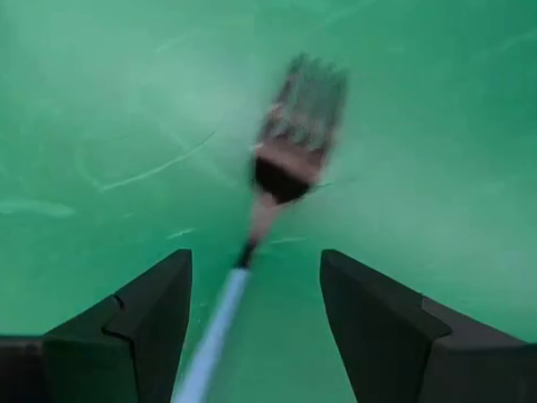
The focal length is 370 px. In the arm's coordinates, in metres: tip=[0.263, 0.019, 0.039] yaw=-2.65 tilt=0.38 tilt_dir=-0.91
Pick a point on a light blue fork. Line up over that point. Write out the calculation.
Light blue fork: pixel (280, 178)
Where the gripper would land: (255, 248)
Gap right in the picture ≈ 0.010 m
Gap up in the picture ≈ 0.029 m
Picture right, in the arm's axes = (cos(yaw), sin(yaw)) = (cos(-2.65), sin(-2.65)) = (-0.882, -0.472)
Picture up, in the arm's axes = (-sin(yaw), cos(yaw)) = (0.472, -0.882)
Move = gap right × picture right + gap up × picture up = 0.010 × (-0.882, -0.472) + 0.029 × (0.472, -0.882) = (0.005, -0.030) m
Target = tip + move = (0.263, 0.019) + (0.005, -0.030) = (0.268, -0.011) m
Distance to move = √(0.005² + (-0.030)²) = 0.030 m
Already lined up (within 0.02 m)? 0.030 ≥ 0.02, so no
